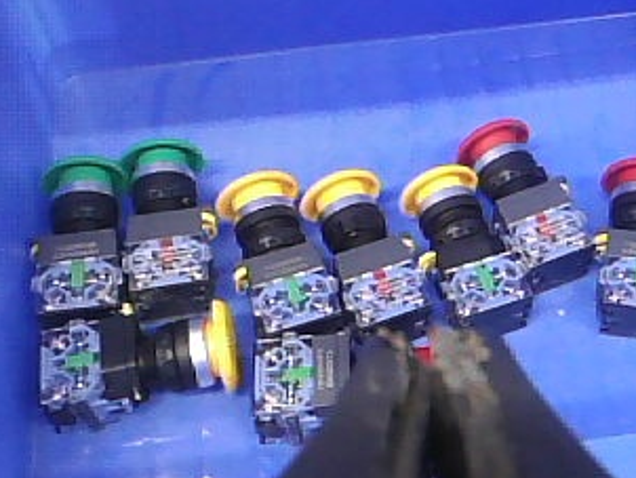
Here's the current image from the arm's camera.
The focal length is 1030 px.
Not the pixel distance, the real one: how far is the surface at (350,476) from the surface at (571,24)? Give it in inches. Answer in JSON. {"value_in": 19.7}
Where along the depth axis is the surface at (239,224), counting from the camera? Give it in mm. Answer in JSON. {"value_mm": 463}
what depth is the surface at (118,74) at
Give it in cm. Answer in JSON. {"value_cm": 55.1}
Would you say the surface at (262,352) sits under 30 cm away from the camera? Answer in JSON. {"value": false}
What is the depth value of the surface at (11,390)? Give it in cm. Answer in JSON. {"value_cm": 42.2}
